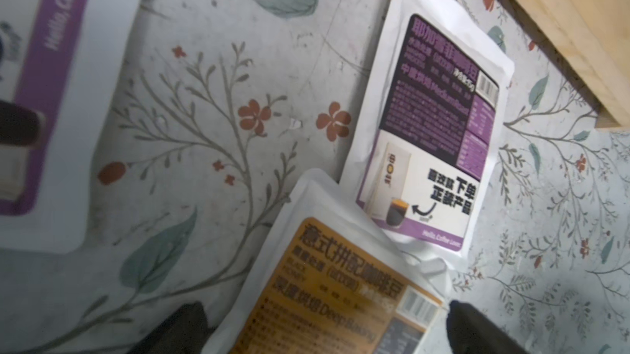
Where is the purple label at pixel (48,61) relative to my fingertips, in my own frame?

7.2 centimeters left, 8.1 centimeters up and 1.1 centimeters forward to reach the purple label at pixel (48,61).

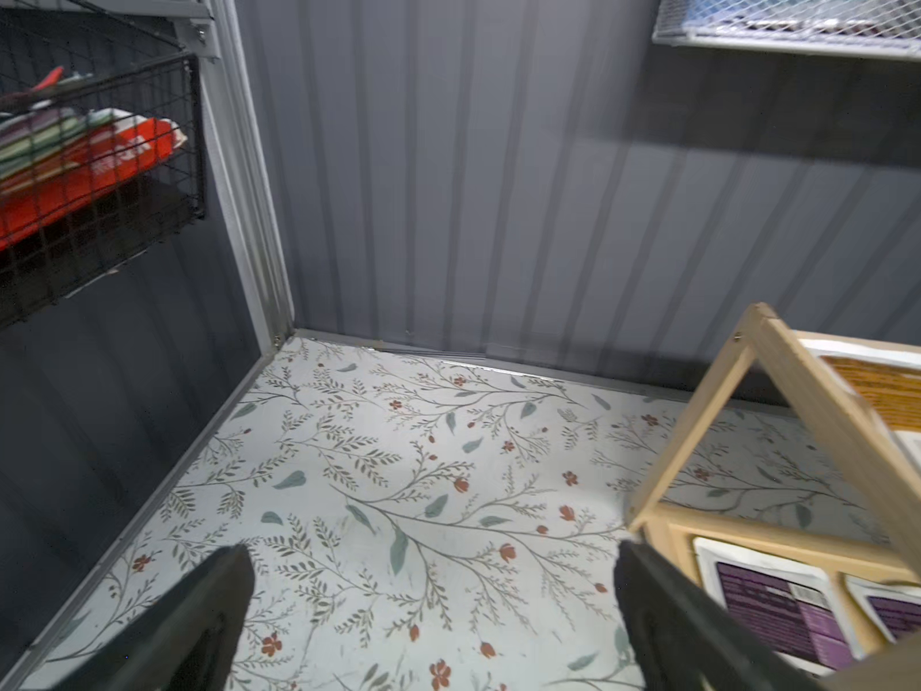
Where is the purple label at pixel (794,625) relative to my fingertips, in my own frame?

26.9 centimeters right, 21.1 centimeters down and 10.4 centimeters forward to reach the purple label at pixel (794,625).

